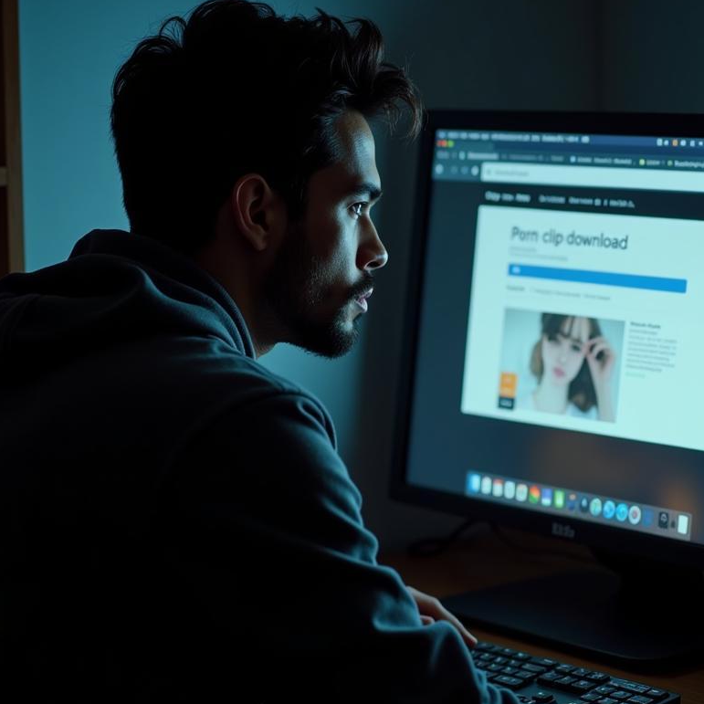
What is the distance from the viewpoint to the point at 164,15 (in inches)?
59.1

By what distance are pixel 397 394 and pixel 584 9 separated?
693mm

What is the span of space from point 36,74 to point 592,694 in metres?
0.89

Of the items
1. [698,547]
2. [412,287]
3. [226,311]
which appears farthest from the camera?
[412,287]

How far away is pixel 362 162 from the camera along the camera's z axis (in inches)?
48.0

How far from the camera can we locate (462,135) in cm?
154

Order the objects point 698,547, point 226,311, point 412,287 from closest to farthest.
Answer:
1. point 226,311
2. point 698,547
3. point 412,287

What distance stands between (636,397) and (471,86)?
0.61 m

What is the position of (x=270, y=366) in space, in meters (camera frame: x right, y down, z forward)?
(-0.11, 0.02, 1.65)

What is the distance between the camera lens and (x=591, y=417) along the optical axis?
143cm

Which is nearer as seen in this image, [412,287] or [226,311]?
[226,311]

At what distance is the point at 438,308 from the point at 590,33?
58 centimetres

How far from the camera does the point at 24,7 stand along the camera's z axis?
1.38 m

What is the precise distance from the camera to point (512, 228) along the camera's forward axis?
1.50 m

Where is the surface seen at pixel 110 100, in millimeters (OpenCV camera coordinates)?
(-281, -293, 1469)

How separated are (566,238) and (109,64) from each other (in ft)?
1.87

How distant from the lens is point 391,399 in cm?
181

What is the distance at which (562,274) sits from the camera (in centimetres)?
145

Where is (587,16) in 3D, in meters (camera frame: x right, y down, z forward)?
(0.35, -0.50, 1.88)

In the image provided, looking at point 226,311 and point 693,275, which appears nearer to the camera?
point 226,311

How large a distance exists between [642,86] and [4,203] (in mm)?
974

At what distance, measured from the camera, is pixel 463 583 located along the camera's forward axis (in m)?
1.60
